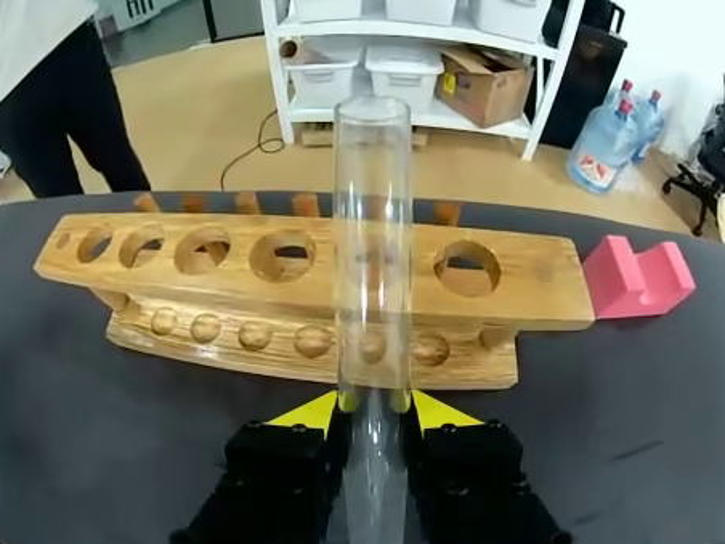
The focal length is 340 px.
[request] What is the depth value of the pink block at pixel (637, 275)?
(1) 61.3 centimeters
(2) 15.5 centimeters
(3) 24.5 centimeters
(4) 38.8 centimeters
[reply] 2
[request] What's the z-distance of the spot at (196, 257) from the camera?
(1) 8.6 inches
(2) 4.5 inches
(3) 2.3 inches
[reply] 2
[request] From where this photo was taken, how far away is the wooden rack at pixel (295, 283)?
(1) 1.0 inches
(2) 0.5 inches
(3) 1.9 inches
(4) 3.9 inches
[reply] 4
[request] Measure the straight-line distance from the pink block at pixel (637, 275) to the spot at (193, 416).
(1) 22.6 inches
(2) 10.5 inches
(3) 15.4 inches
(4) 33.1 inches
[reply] 2
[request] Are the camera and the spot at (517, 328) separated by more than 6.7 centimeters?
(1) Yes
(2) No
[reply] 1
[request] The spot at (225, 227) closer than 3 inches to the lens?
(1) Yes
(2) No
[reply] 2
